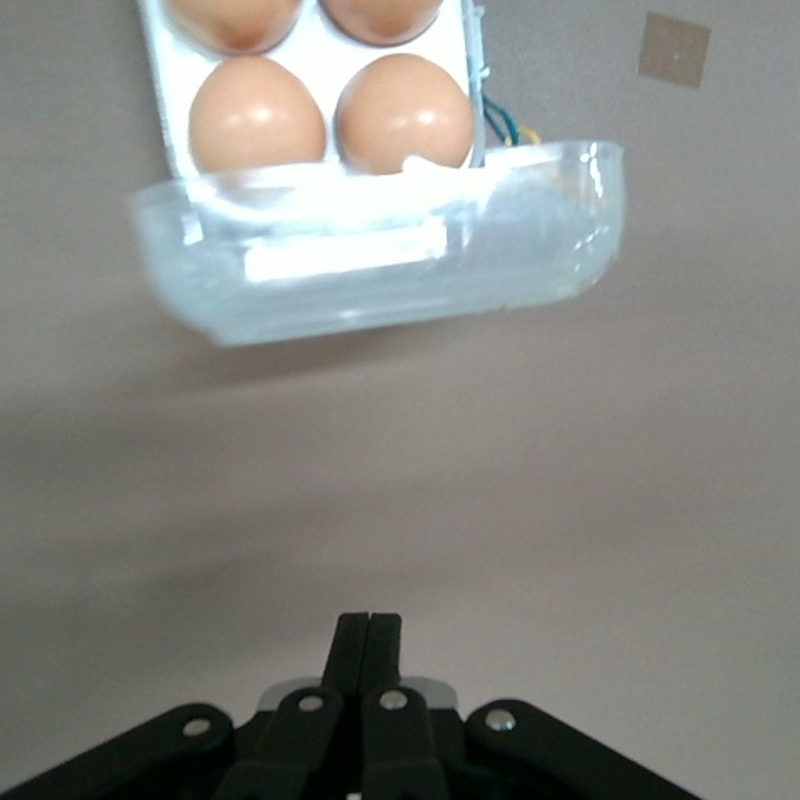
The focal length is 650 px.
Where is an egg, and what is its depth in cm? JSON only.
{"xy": [255, 115], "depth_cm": 18.3}
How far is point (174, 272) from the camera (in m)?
0.180
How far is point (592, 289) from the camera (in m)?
0.275
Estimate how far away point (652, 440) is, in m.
0.299
